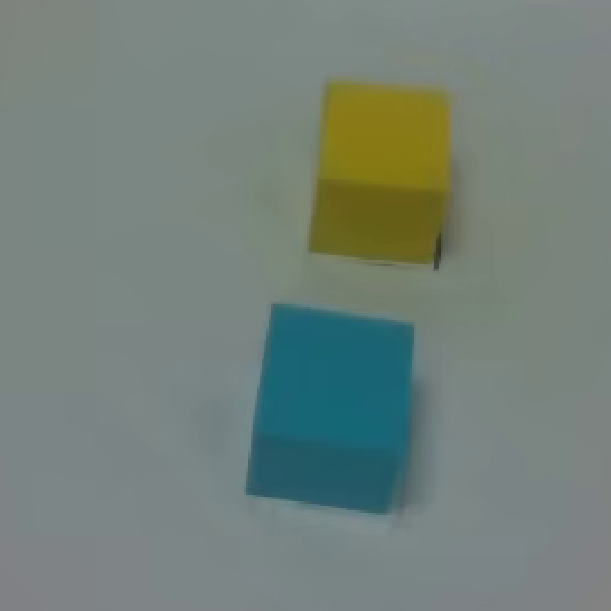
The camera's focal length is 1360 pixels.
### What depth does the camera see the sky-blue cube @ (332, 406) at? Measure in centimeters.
around 36.3 centimeters

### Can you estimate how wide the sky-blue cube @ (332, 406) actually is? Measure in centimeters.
around 4.0 centimeters

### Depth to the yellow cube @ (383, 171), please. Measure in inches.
around 16.2 inches

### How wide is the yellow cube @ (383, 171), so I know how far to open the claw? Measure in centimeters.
around 4.1 centimeters

